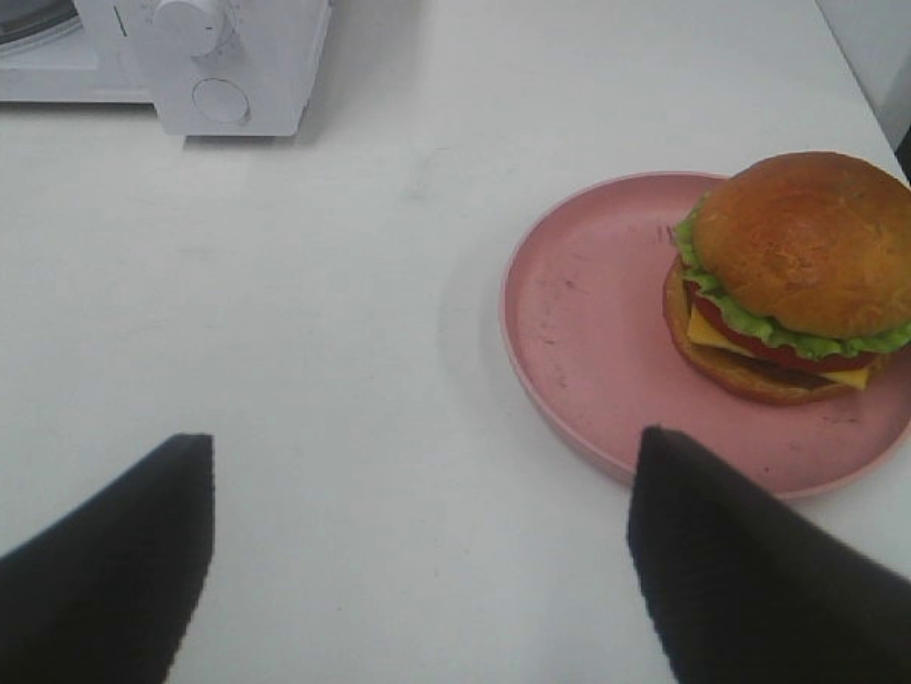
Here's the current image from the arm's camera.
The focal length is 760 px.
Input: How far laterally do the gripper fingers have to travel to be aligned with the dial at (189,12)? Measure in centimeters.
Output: left by 12.3
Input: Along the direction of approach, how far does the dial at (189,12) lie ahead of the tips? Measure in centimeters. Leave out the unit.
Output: 35.6
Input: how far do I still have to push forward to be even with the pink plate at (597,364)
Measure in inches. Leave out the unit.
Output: 10.3
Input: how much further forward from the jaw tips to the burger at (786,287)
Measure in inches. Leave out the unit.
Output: 8.0
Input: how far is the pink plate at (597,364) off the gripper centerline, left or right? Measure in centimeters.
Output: right by 9.8
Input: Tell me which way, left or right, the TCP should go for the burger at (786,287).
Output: right
